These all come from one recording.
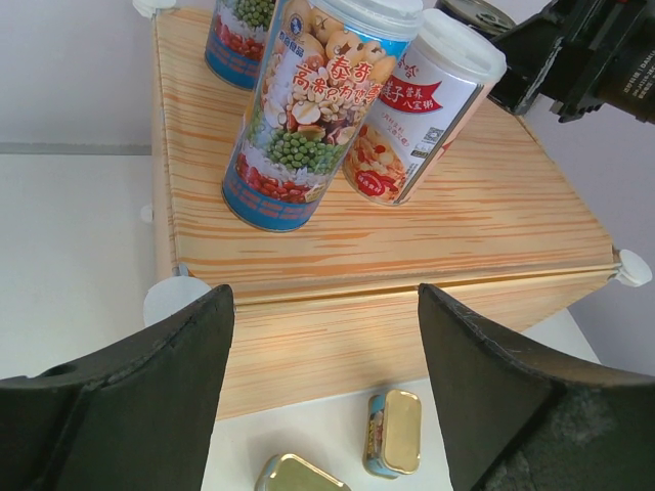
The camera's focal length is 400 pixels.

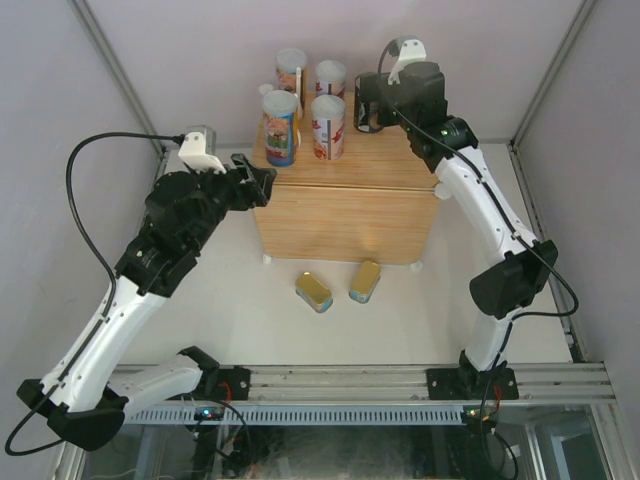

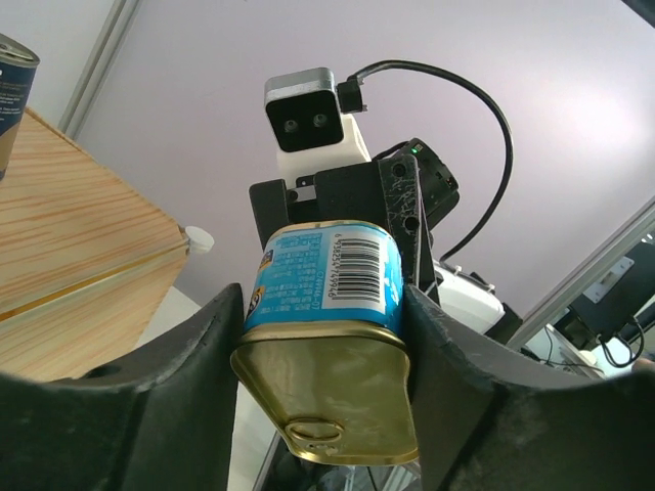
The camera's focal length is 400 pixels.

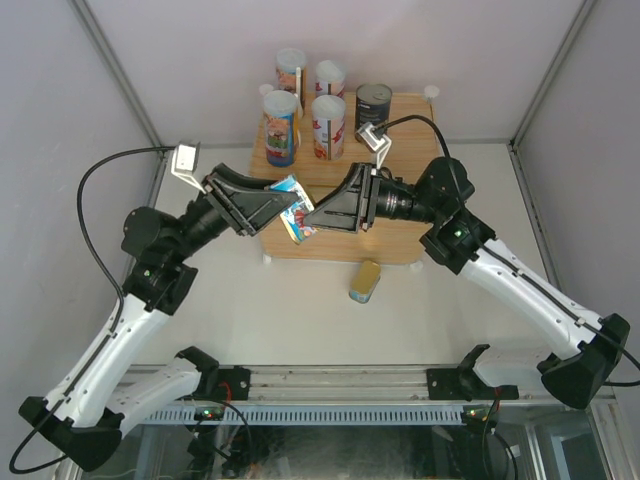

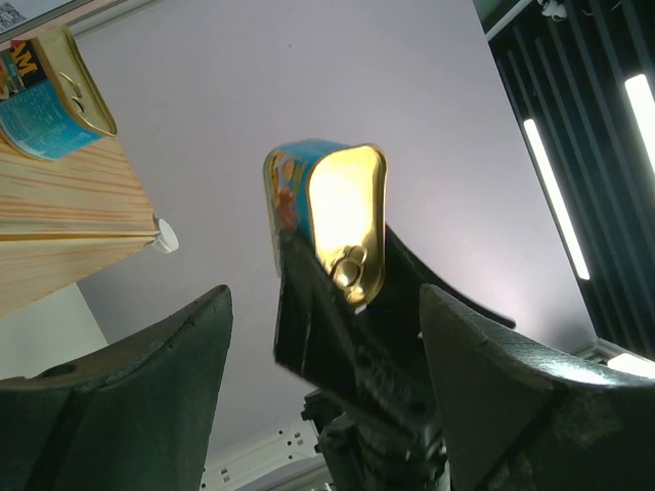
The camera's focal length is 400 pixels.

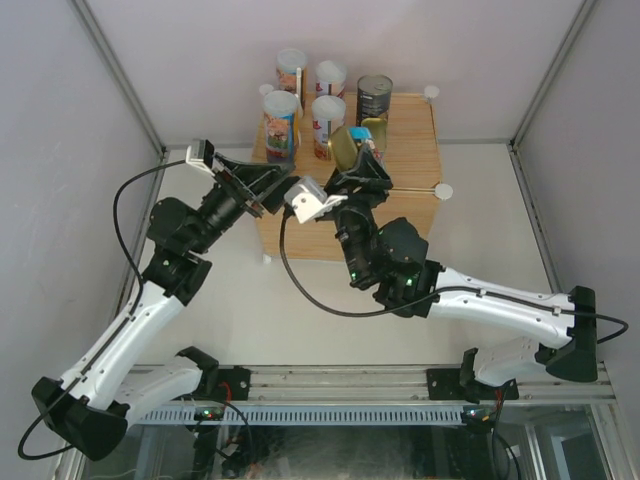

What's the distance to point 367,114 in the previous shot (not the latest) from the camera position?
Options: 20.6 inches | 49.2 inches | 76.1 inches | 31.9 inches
31.9 inches
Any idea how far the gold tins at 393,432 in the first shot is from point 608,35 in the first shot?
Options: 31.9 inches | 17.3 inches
17.3 inches
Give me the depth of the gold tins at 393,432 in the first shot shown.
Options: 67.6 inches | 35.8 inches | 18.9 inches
18.9 inches
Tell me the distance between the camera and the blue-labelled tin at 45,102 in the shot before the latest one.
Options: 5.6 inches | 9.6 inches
9.6 inches
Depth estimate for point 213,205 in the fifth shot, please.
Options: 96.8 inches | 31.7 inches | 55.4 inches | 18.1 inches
31.7 inches
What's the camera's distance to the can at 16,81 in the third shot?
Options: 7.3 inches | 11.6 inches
11.6 inches
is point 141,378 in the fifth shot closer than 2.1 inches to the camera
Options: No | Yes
No
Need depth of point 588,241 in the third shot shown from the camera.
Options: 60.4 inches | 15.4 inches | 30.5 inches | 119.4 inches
30.5 inches
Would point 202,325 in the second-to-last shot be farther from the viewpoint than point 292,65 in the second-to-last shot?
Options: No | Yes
No
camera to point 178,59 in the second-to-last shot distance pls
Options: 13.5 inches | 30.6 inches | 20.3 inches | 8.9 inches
30.6 inches
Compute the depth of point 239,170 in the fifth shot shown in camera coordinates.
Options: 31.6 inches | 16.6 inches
31.6 inches
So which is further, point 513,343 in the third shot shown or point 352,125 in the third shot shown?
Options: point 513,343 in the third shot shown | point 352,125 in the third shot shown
point 513,343 in the third shot shown
